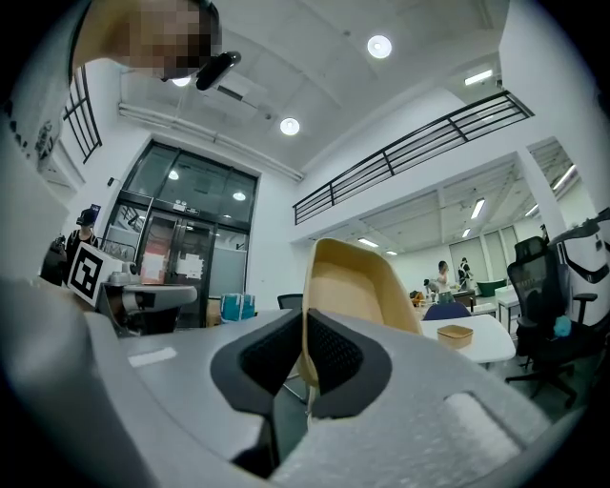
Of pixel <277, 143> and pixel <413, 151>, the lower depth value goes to pixel <413, 151>.
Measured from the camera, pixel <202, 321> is 8.3 ft away.
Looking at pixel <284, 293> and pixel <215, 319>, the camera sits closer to pixel <215, 319>.
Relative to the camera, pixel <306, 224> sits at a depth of 12.1 ft.
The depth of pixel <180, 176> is 9.3 ft.
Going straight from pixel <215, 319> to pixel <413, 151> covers 15.2 ft.
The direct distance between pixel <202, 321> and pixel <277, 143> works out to 16.6 ft.
